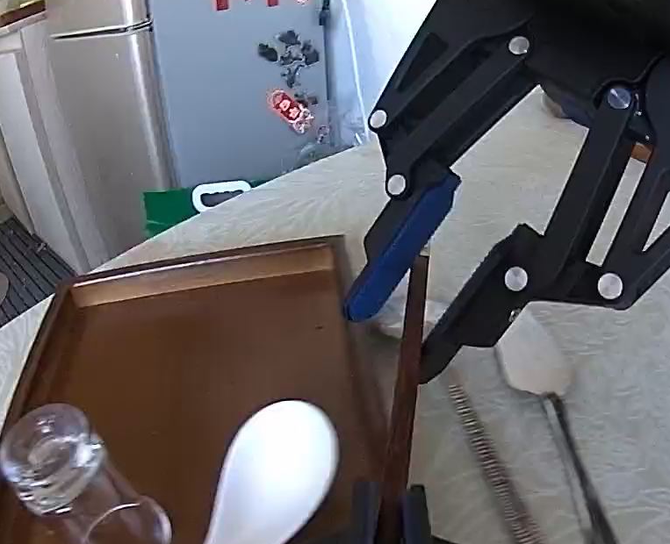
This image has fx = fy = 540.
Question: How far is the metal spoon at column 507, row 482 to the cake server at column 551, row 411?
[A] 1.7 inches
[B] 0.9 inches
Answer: A

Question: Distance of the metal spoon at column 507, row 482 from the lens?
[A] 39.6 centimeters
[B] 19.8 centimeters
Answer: B

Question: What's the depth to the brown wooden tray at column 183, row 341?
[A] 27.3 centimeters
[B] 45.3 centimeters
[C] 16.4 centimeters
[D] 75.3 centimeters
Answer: A

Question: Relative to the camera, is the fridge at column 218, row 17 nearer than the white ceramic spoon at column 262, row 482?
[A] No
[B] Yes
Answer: A

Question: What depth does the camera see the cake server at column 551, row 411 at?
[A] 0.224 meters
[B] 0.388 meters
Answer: A

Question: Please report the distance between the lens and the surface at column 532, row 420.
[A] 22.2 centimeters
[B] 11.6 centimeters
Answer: A

